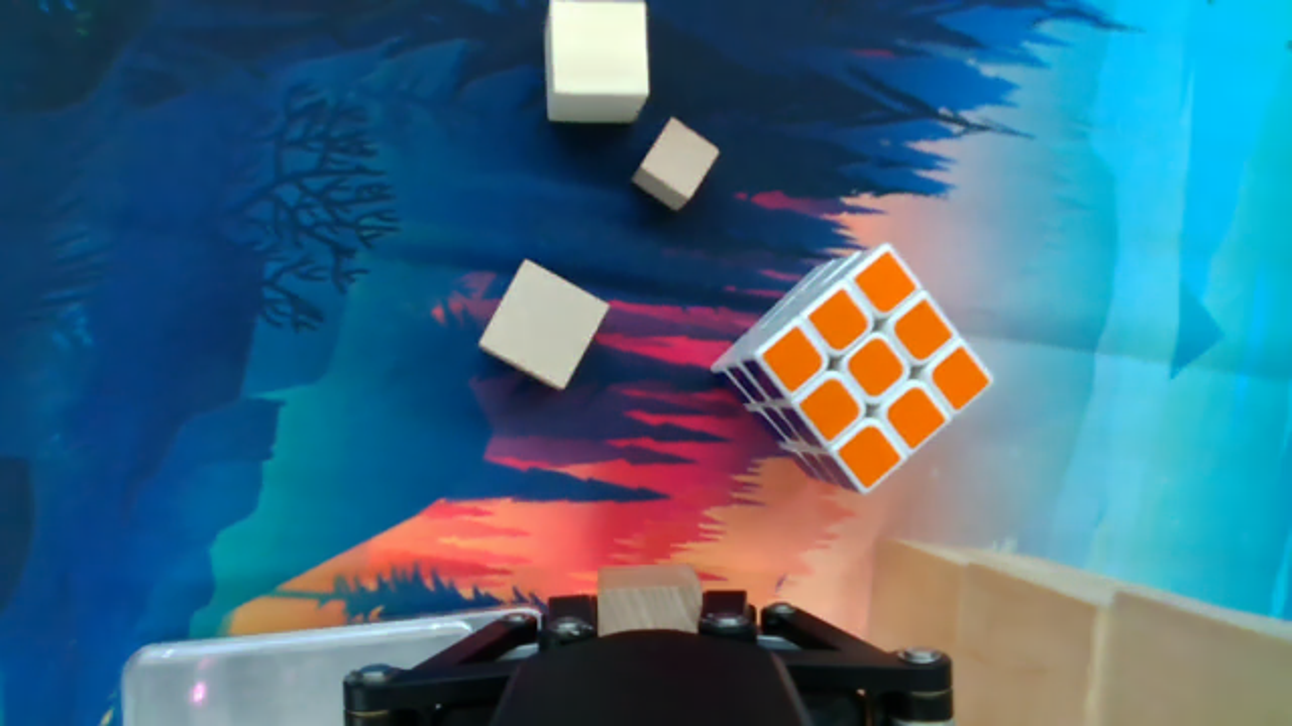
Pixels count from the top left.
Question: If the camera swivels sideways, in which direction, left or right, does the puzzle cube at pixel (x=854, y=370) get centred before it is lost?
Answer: right

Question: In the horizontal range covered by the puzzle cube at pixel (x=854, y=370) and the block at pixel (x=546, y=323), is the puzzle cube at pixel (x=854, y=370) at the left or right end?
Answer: right

